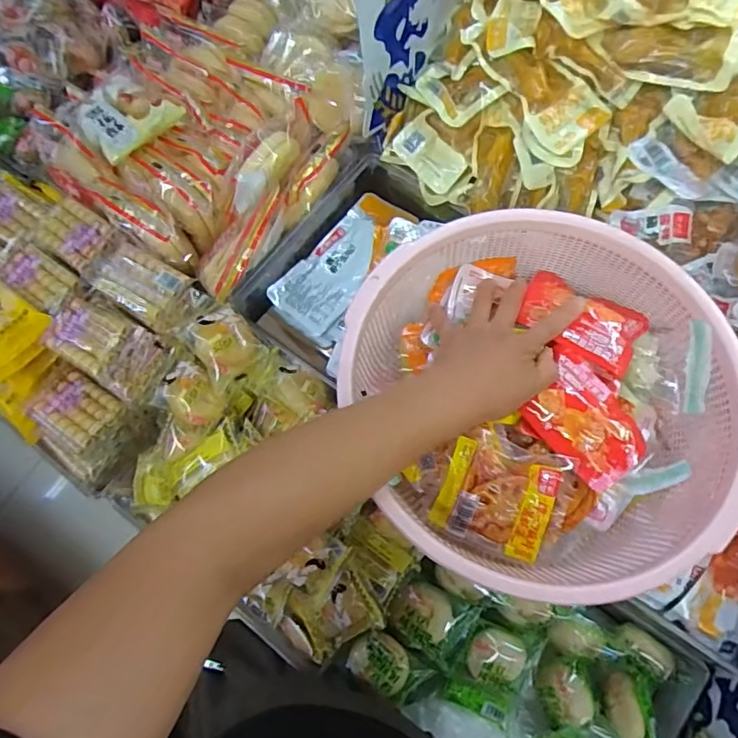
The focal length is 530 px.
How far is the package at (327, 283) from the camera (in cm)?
60.0
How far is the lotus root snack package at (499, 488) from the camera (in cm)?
42.4
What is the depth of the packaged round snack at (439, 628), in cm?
53.7
